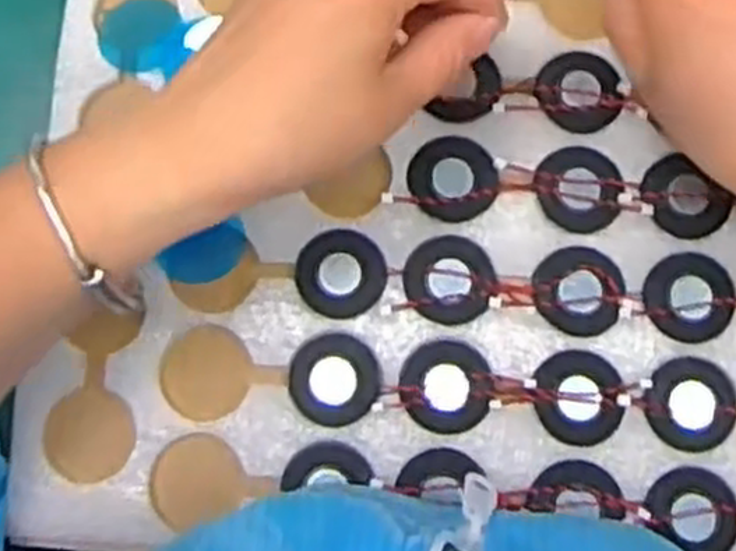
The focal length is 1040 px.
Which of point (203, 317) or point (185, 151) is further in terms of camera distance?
point (203, 317)

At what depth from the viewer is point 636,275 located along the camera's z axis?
395 mm

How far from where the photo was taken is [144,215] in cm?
30.6

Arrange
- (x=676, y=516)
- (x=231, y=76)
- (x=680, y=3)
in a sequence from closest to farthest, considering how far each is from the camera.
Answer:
(x=231, y=76)
(x=680, y=3)
(x=676, y=516)

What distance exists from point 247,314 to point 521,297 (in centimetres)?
10.3

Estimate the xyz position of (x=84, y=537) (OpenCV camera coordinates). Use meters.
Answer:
(-0.104, 0.096, 0.396)

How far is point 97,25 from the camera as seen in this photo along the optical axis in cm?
42.4

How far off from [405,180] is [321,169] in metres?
0.10

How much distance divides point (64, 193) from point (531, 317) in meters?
0.18

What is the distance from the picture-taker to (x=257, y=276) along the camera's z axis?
0.40 meters

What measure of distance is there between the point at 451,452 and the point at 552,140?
12.5 centimetres

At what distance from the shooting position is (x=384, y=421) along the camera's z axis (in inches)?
15.39

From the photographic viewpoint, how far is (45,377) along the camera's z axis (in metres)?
0.40

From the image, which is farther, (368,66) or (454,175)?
(454,175)

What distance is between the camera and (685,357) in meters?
0.39

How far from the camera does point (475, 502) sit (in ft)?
1.08

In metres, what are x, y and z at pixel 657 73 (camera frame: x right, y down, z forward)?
(0.097, -0.068, 0.346)

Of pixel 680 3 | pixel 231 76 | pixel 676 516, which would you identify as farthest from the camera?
pixel 676 516

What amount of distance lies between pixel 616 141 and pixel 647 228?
1.43 inches

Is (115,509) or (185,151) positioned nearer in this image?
(185,151)

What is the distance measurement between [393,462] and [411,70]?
15.0 centimetres

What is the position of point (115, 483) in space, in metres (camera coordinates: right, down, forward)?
(-0.093, 0.076, 0.394)

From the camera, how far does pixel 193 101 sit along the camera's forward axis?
0.30m
